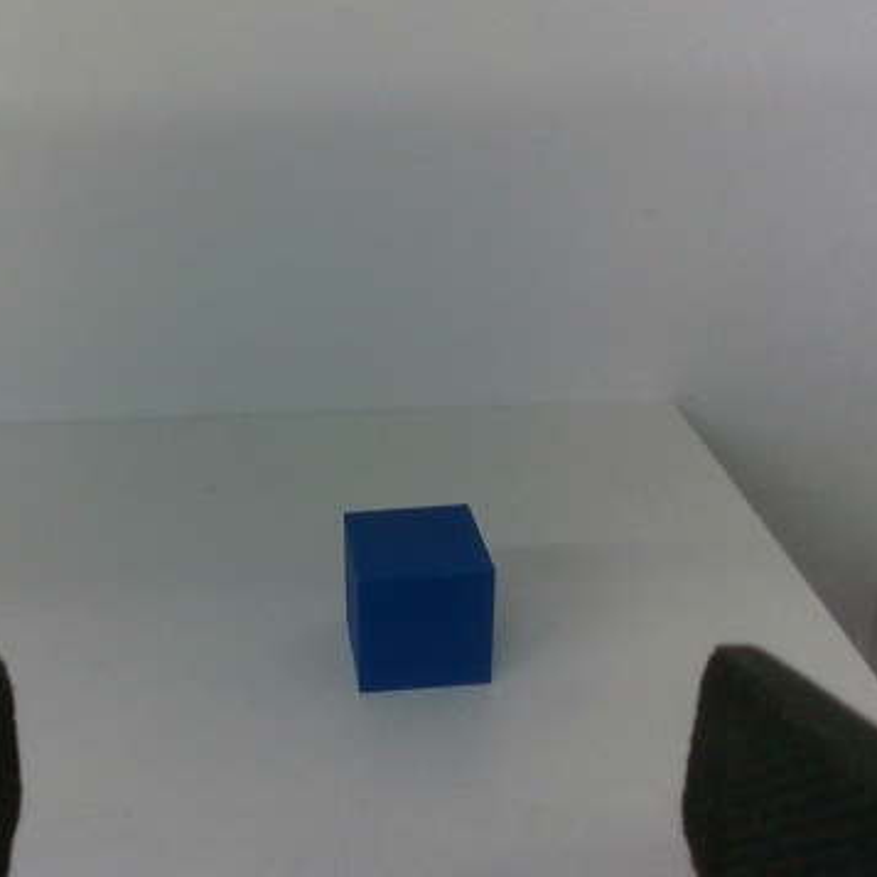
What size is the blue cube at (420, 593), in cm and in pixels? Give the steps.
True span ≈ 6.6 cm
Edges: (415, 510), (427, 686)
Span in the image = √((427 - 415)² + (686 - 510)²) = 176 px
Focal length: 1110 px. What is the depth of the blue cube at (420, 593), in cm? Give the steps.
Distance = focal length · true span / span in the image = 1110 · 6.6 / 176 = 41.6 cm
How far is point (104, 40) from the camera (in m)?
0.58
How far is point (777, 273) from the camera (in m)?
0.63
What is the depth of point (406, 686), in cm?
42.0
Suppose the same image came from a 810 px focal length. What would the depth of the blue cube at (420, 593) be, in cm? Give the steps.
Distance = focal length · true span / span in the image = 810 · 6.6 / 176 = 30.4 cm
